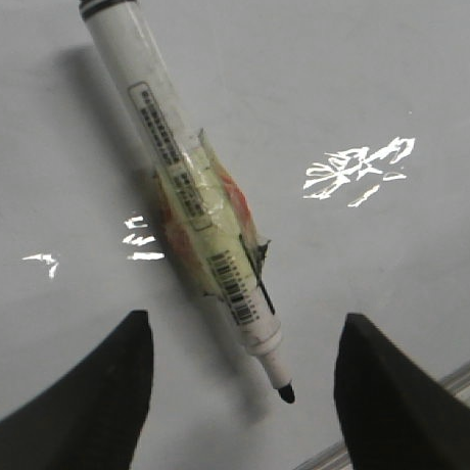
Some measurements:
Before grasping the marker @ (x=208, y=222), what lateral and vertical alignment move is needed in cm? Number only. Count right and up as positive. Answer: (-1.1, +1.3)
how far in front of the tool tip is the marker @ (x=208, y=222), along the approach
Give it in cm. Number only. Answer: 4.4
